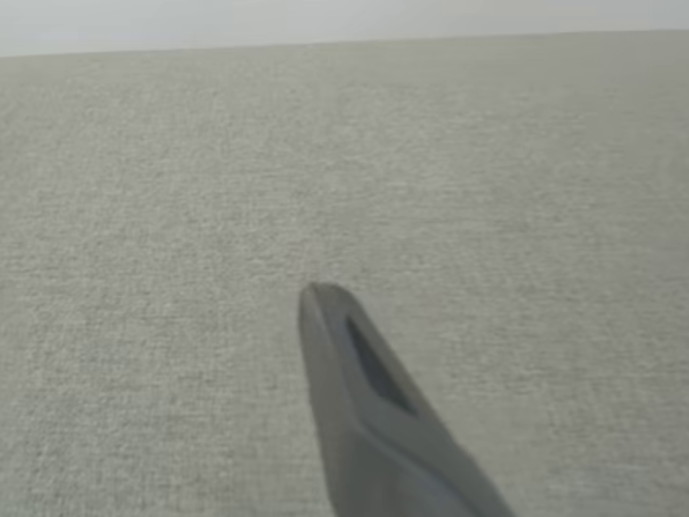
Input: Give me the range from the camera to point x=470, y=412.
Output: 22.6 cm
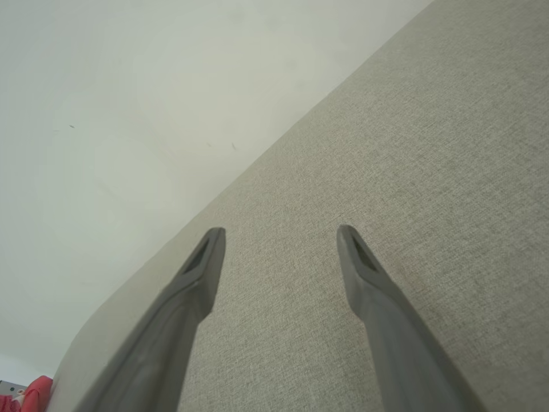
Input: Give me the range from the camera to point x=120, y=203.
Output: 67.5 cm
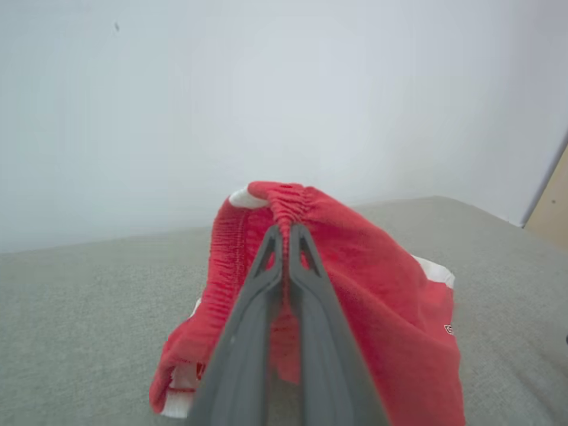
Input: Give me the range from the camera to point x=300, y=24.
Output: 52.1 cm
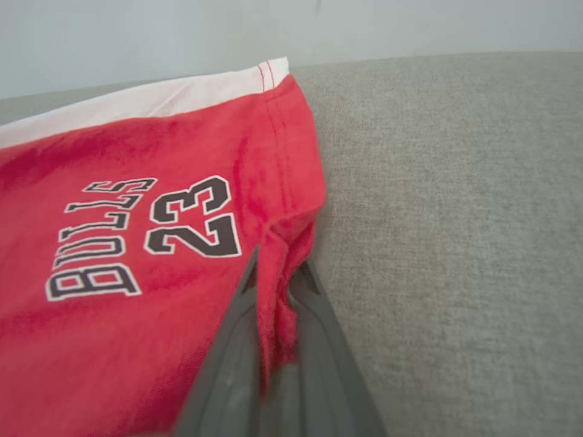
Input: Give me the range from the camera to point x=15, y=40.
Output: 46.4 cm
